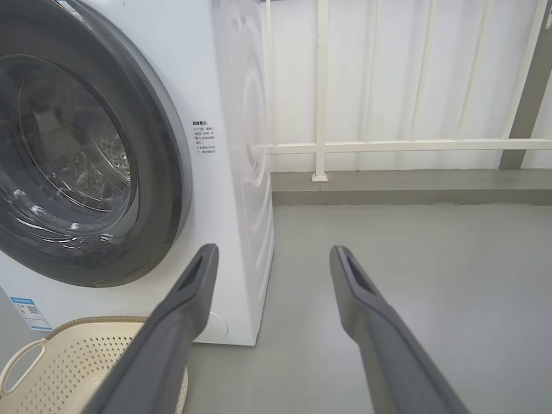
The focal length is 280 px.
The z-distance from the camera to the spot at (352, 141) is 1161 millimetres.
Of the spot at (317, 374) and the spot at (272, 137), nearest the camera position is the spot at (317, 374).
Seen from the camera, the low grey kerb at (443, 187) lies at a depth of 1092 millimetres.
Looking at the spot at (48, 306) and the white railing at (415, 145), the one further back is the white railing at (415, 145).
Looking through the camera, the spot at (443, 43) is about 974 millimetres away.
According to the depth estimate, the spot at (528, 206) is 1030 millimetres from the camera.
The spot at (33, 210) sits 482 millimetres from the camera.
